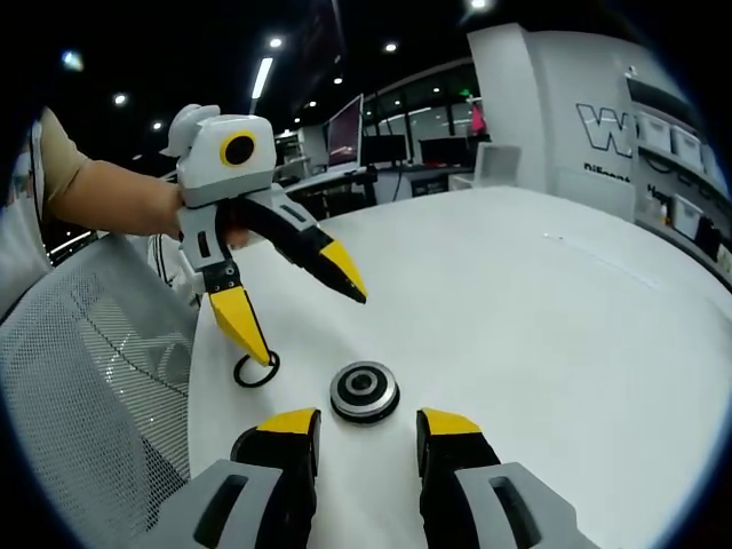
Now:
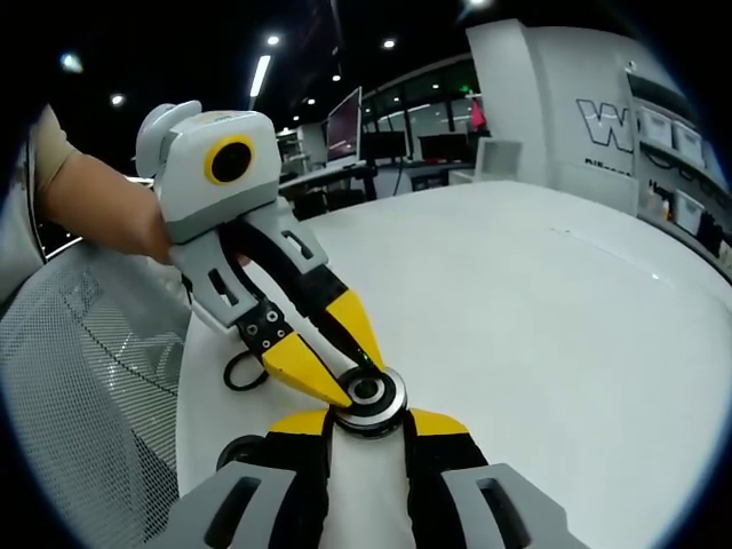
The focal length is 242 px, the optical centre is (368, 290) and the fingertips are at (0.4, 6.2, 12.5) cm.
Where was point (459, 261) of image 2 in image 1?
[454, 267]
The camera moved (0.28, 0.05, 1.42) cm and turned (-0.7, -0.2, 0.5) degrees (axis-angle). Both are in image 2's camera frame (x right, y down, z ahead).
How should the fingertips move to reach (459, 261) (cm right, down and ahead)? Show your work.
Same point in image 1: (454, 267)
Lens distortion: small
Without the rotation = (454, 267) rotated by (0.7, 0.2, -0.5) degrees = (455, 263)
Parallax in x = 455 - 459 = -4 px, too small to triangulate
Depth ~ 27.3 cm
Right of the camera ~ 10.8 cm
Down from the camera ~ -3.5 cm
From the fingertips = (right, down, depth) - fingertips = (10.8, -3.5, 27.3) - (0.4, 6.2, 12.5) = (10.4, -9.7, 14.8) cm
Would the fingertips close on that exact spot? no
